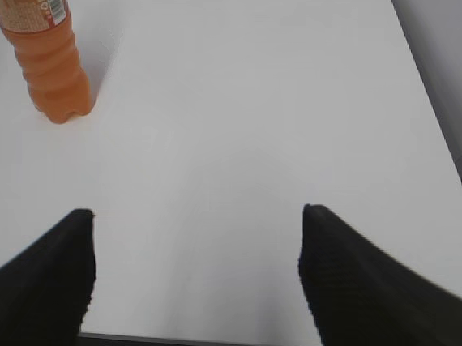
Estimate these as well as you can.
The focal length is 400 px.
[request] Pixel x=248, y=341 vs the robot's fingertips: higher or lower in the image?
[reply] Lower.
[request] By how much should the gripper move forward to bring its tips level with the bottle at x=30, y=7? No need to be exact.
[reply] 24 cm.
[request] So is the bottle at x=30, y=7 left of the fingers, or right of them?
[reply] Left.
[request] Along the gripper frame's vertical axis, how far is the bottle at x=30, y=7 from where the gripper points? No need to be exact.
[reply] 5 cm up.
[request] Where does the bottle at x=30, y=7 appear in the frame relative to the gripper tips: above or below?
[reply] Above.
